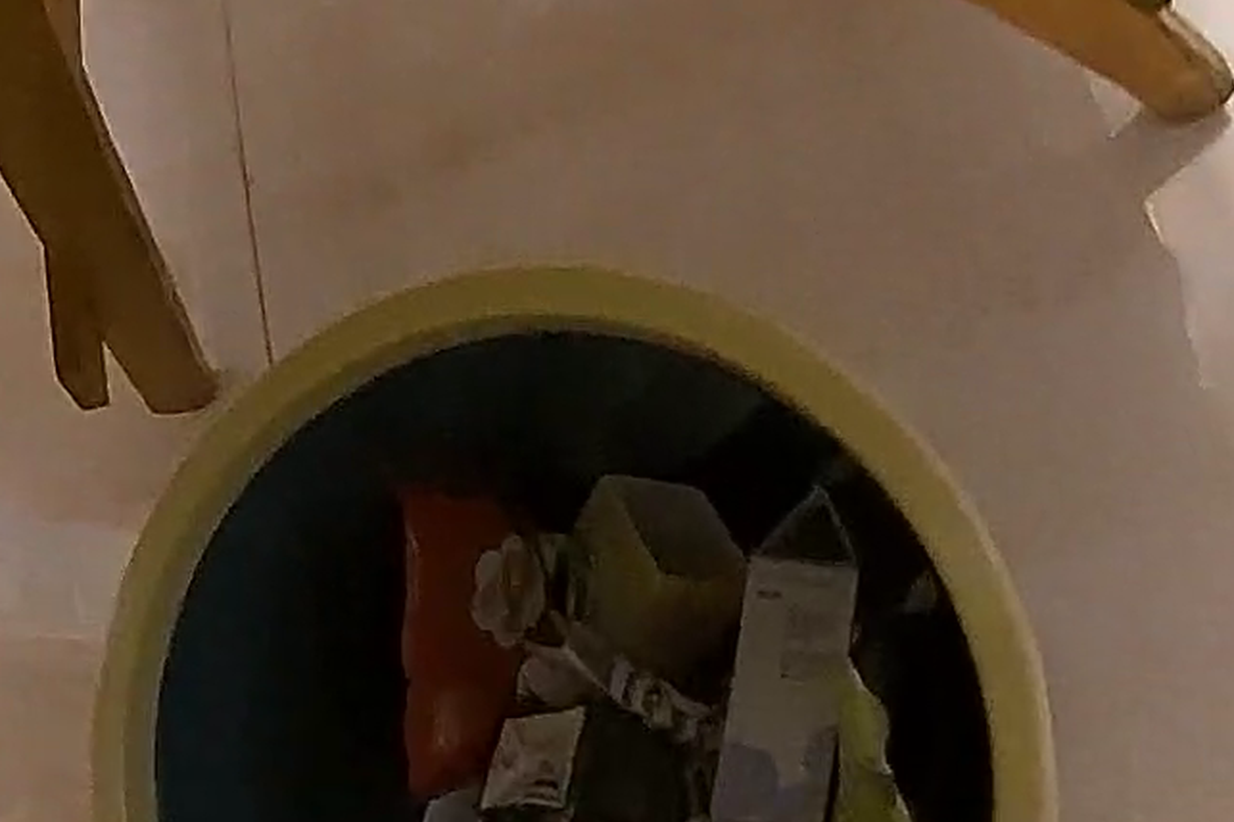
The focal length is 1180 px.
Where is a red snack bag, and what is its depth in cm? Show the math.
Location: (457, 669)
Opposite edges: (460, 495), (464, 783)
Size in pixels = sqrt((464 - 460)^2 + (783 - 495)^2) = 288 px
Actual size: about 9.1 cm
Distance from the camera = focal length * actual size / size in pixels = 1180 * 9.1 / 288 = 37.3 cm
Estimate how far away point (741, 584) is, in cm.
38.8
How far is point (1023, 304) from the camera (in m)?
0.438
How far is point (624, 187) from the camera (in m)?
0.507
